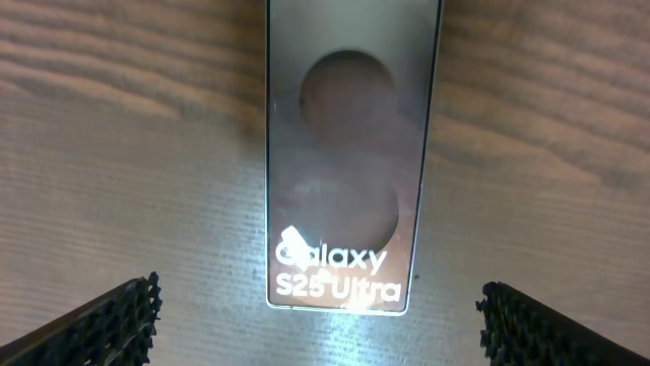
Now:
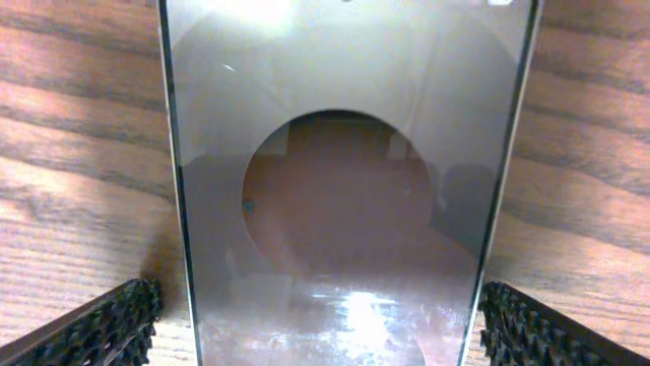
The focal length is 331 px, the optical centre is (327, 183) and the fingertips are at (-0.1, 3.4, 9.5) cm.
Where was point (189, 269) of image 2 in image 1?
[267, 148]
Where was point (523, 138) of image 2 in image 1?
[445, 72]
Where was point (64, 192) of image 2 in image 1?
[201, 101]
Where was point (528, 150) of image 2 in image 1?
[449, 79]
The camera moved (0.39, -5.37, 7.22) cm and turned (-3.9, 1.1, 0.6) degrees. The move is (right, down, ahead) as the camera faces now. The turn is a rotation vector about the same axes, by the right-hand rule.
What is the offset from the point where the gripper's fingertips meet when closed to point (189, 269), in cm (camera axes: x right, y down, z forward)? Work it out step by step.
In image 1: (267, 148)
Lens distortion: small
With the camera's turn undone = (267, 148) rotated by (3.9, -1.1, -0.6) degrees = (259, 126)
Parallax in y = 126 - 269 = -143 px
Pixels from centre = 126 - 183 = -57 px
Depth = (focal length * move down - pixels from centre * move ahead) / parallax = (331 * (-5.37) - (-57) * 7.22) / (-143) = (-1777.47 - (-411.54)) / (-143) = -1365.93 / (-143) = 9.6 cm
Right of the camera = (x - centre x) * depth / focal length = (189 - 327) * 9.6 / 331 = -4.0 cm
Down from the camera = (y - centre y) * depth / focal length = (269 - 183) * 9.6 / 331 = 2.5 cm
From the fingertips = (right, down, depth) - fingertips = (-4.0, 2.5, 9.6) - (-0.1, 3.4, 9.5) = (-3.9, -0.9, 0.1) cm
Between the fingers? maybe
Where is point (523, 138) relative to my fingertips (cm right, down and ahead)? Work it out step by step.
In image 1: (445, 72)
Lens distortion: small
With the camera's turn undone = (445, 72) rotated by (3.9, -1.1, -0.6) degrees = (440, 46)
Parallax in y = 46 - 138 = -92 px
Pixels from centre = 46 - 183 = -137 px
Depth = (focal length * move down - pixels from centre * move ahead) / parallax = (331 * (-5.37) - (-137) * 7.22) / (-92) = (-1777.47 - (-989.14)) / (-92) = -788.33 / (-92) = 8.6 cm
Right of the camera = (x - centre x) * depth / focal length = (523 - 327) * 8.6 / 331 = 5.1 cm
Down from the camera = (y - centre y) * depth / focal length = (138 - 183) * 8.6 / 331 = -1.2 cm
From the fingertips = (right, down, depth) - fingertips = (5.1, -1.2, 8.6) - (-0.1, 3.4, 9.5) = (5.2, -4.6, -0.9) cm
Between the fingers? no
